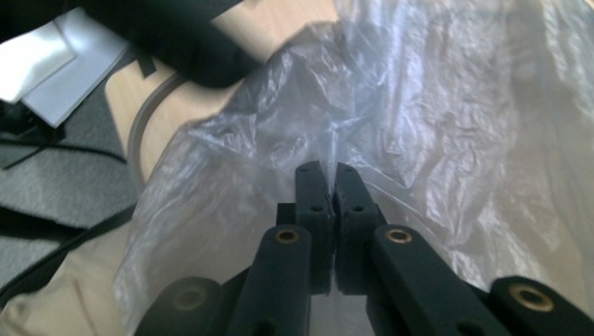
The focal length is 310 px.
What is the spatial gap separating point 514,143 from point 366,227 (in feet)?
0.78

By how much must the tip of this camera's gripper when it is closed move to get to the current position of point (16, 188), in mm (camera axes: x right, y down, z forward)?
(-1180, 74, 1152)

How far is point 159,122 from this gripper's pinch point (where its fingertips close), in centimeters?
36.6

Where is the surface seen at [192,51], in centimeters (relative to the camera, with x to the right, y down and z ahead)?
(-2.5, -2.8, 7.3)

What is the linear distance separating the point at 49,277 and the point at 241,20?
1.721 feet

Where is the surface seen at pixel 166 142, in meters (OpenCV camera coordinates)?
(-0.173, -0.035, 0.404)

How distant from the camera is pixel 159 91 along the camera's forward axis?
42.2 cm

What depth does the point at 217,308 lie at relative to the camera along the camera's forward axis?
5.7cm

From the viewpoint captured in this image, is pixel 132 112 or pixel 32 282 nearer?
pixel 132 112

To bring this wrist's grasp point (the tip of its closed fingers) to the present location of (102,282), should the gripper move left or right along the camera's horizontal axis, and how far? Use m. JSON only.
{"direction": "left", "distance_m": 0.267}

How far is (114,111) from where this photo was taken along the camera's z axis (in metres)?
0.43

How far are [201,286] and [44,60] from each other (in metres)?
1.78

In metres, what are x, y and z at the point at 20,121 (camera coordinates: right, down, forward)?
(-1.167, -0.202, 1.279)

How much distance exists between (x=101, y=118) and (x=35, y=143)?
0.31 meters

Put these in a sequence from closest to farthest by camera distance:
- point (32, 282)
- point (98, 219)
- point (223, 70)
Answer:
point (223, 70) → point (32, 282) → point (98, 219)

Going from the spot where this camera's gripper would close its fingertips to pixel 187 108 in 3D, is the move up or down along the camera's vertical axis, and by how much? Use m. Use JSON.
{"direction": "up", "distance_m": 0.090}

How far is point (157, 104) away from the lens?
419 mm

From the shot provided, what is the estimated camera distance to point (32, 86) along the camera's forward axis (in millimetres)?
1336

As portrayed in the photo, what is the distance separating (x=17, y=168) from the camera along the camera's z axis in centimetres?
128.5

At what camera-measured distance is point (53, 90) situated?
1.31 meters

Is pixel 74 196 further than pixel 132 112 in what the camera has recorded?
Yes

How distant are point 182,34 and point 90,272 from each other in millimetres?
461

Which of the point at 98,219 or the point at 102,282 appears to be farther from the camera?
the point at 98,219

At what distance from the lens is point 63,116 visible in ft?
4.20

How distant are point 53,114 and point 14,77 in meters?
0.25

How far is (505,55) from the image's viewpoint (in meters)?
0.27

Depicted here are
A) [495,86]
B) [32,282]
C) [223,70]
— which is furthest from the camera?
[32,282]
